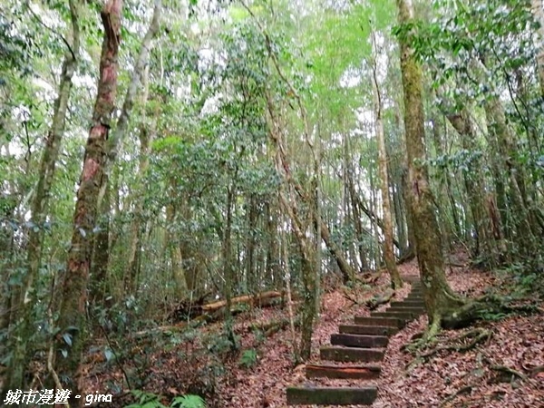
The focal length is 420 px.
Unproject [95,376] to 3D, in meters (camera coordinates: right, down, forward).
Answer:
(-2.66, 2.61, 6.40)

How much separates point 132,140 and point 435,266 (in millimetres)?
8387

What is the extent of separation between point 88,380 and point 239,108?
5017 mm

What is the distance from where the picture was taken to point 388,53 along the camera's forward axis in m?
13.4

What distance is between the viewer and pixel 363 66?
12812mm

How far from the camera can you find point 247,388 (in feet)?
20.0

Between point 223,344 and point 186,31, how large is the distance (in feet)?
26.1

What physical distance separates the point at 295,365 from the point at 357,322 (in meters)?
1.68

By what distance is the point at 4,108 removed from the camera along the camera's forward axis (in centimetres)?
638

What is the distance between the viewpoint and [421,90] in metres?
6.61

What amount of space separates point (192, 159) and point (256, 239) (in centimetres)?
369

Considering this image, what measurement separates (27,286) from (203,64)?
4533mm

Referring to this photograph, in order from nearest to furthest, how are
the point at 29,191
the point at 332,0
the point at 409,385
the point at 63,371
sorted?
the point at 63,371
the point at 409,385
the point at 29,191
the point at 332,0

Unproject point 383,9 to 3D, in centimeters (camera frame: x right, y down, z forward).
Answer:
(262, -455, 991)

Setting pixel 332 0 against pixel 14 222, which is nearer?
pixel 14 222

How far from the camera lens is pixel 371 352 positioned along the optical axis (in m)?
5.95

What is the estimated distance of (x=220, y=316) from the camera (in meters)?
9.88

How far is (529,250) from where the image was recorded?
786cm

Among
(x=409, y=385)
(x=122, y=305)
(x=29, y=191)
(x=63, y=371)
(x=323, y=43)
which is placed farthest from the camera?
(x=323, y=43)

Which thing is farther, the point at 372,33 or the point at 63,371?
the point at 372,33

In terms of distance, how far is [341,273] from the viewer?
43.3 ft

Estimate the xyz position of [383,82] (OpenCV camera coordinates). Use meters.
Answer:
(3.77, -4.08, 14.29)

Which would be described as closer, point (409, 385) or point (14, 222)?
point (14, 222)
